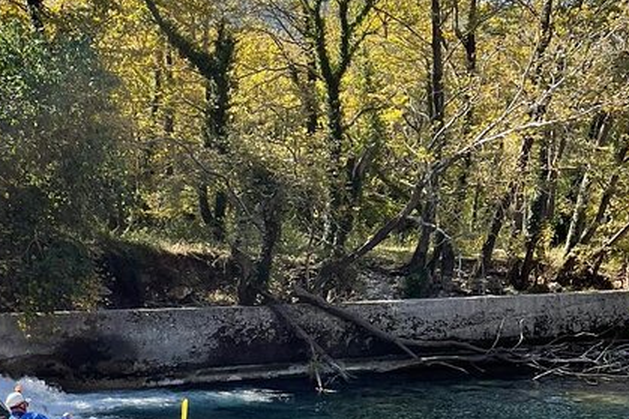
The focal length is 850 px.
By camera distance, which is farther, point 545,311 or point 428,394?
point 545,311

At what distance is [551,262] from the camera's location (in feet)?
83.7

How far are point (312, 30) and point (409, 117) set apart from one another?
3.60 metres

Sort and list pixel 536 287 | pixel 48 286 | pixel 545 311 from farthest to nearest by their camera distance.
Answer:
pixel 536 287
pixel 545 311
pixel 48 286

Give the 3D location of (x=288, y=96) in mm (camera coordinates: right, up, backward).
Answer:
(-698, 3048, -23010)

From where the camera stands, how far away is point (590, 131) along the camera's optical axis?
960 inches

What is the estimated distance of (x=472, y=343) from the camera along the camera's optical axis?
20202 mm

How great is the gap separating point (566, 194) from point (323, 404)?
13090 millimetres

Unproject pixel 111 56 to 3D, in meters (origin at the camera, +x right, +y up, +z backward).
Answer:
(-4.47, 3.38, -18.42)

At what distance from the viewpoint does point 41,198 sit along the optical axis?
14791mm

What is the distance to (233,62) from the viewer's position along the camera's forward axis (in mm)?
22052

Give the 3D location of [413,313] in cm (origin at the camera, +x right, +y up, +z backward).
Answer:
(224, -236, -1959)

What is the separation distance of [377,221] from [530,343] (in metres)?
4.73

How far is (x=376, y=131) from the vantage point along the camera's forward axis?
21026mm

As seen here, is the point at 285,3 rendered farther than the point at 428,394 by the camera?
Yes

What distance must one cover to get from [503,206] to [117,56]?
35.2ft

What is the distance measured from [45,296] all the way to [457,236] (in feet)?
35.5

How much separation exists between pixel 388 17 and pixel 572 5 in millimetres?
5267

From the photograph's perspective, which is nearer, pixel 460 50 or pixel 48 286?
pixel 48 286

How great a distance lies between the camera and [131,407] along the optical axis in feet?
47.4

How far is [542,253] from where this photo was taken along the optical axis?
2499 centimetres

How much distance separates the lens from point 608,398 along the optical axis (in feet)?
53.8

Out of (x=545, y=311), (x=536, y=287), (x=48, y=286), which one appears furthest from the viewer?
(x=536, y=287)
